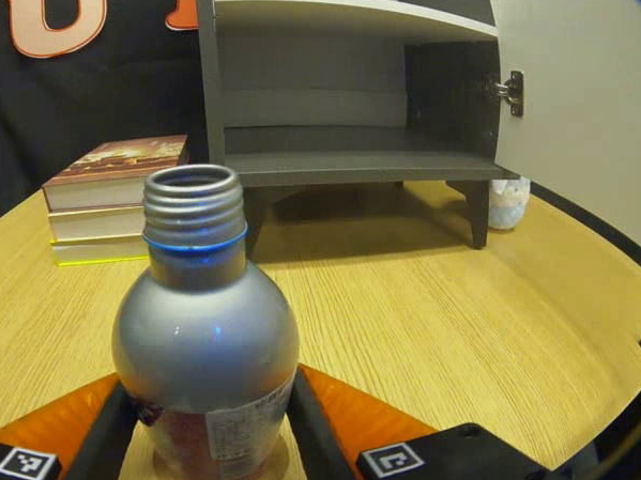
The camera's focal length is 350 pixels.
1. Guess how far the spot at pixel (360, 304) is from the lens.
Somewhere near 34 centimetres.
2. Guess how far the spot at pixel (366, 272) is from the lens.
Somewhere near 39 centimetres.
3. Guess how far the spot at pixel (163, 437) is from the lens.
Somewhere near 10 centimetres.
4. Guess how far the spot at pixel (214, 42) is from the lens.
Somewhere near 25 centimetres.
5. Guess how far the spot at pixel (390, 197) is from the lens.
Somewhere near 61 centimetres.
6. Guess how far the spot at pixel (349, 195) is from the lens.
Somewhere near 60 centimetres.
